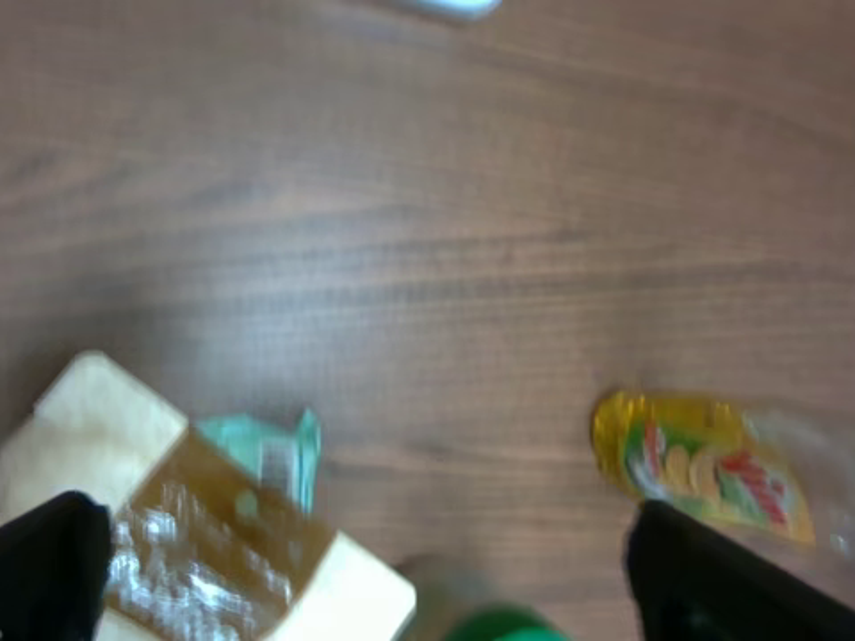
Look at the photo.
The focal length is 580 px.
fingertips → the bottle at x=816, y=479 = 40.9 cm
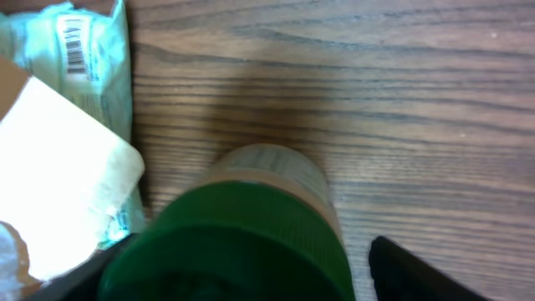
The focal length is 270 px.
fingertips → the green-lidded jar at x=242, y=242 = 3.8 cm
